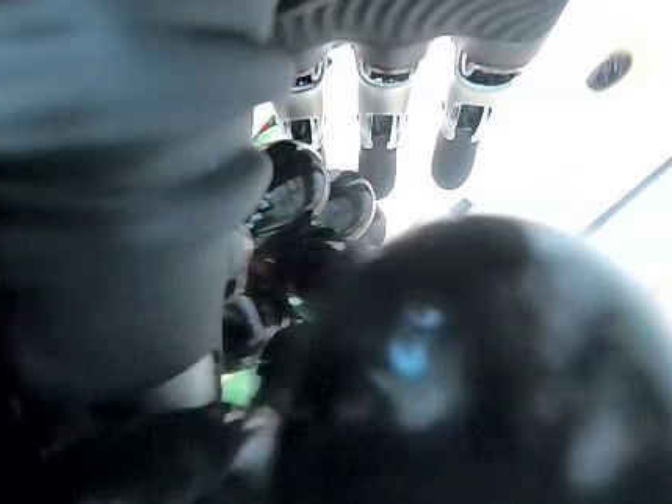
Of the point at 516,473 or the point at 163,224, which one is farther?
the point at 516,473

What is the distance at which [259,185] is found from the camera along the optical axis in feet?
0.215

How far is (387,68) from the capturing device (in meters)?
0.133

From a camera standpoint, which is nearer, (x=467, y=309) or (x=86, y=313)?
(x=86, y=313)

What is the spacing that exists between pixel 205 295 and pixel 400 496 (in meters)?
0.042

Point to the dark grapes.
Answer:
(489, 429)

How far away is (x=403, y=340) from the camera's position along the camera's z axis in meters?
0.090

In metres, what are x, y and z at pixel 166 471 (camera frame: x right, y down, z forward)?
(-0.023, 0.030, 0.064)

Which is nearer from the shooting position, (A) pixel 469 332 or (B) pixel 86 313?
(B) pixel 86 313

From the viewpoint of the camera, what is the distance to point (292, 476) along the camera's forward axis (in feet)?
0.234

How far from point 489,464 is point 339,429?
25 mm

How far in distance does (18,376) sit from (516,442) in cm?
7.5

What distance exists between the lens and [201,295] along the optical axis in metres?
0.065

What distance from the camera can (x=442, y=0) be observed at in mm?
82

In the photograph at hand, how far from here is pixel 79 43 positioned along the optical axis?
43mm

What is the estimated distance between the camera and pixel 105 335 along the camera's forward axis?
0.060 m

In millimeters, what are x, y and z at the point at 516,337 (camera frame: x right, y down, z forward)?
(33, 16, 92)

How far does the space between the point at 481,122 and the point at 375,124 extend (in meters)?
0.031
